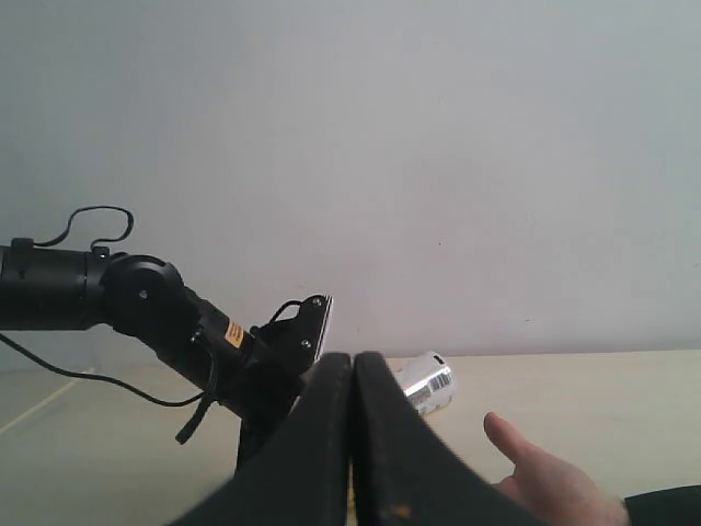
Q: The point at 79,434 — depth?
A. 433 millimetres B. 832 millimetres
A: B.
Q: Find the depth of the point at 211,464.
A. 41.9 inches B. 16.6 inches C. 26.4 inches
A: C.
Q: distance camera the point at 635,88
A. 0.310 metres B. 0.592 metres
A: B.
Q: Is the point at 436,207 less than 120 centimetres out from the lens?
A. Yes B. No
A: A.
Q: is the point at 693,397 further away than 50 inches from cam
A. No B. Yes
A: A.
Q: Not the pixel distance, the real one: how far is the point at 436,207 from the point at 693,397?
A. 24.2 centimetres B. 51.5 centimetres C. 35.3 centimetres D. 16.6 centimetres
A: C.
